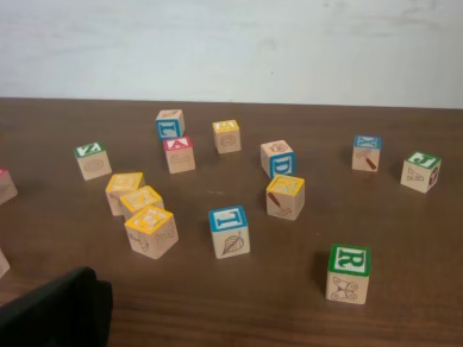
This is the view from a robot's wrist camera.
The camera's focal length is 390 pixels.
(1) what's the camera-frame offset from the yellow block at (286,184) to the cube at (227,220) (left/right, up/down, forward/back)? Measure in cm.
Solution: Left: 5cm, down: 3cm, back: 5cm.
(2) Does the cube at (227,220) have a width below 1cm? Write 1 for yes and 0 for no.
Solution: 0
